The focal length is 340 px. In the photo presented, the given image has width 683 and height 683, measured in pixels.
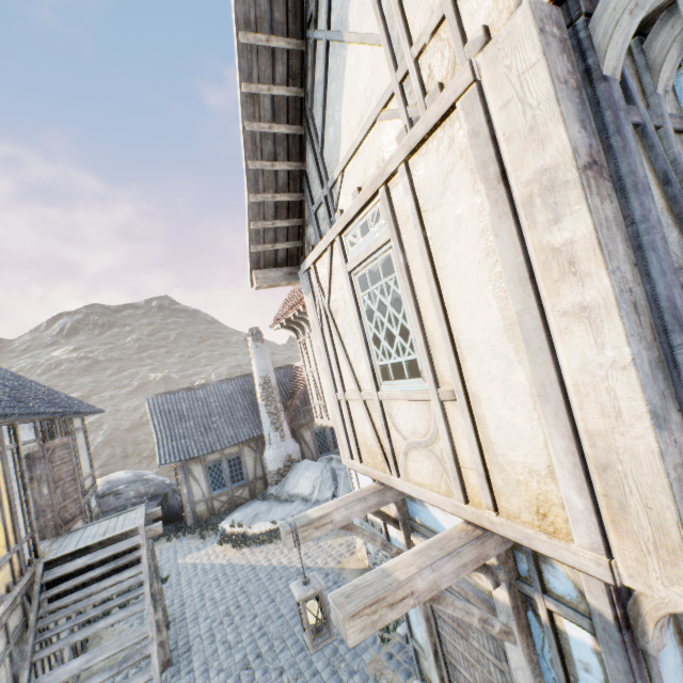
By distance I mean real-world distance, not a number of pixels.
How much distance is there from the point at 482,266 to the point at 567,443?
1148mm

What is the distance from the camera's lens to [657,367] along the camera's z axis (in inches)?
64.1

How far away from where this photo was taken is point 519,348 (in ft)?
6.85

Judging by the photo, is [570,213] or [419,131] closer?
[570,213]

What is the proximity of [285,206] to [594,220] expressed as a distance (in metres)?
4.22

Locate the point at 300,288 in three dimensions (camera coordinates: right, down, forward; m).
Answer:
(-1.05, -1.34, 8.69)

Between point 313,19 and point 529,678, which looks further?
point 313,19

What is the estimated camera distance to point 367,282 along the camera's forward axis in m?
3.53

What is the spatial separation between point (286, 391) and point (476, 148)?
687 inches

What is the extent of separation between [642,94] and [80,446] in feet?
52.9

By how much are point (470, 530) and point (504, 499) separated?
446 mm

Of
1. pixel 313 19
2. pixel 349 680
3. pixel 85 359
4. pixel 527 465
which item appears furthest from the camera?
pixel 85 359

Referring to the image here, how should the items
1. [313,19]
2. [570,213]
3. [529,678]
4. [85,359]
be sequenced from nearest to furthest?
[570,213]
[529,678]
[313,19]
[85,359]

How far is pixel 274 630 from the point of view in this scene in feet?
25.2

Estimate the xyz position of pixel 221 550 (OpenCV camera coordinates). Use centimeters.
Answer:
(-428, 744, 1217)

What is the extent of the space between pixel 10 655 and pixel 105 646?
1.24 meters

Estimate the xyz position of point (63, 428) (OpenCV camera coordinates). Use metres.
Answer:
(-8.64, 2.70, 10.62)

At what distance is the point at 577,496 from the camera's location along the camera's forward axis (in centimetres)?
189

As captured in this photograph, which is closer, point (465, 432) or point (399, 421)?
point (465, 432)

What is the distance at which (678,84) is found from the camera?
2.09m

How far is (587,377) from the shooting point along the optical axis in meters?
1.76

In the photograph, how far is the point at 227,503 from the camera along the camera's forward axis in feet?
50.7

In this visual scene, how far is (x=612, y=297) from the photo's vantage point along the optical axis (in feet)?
5.24
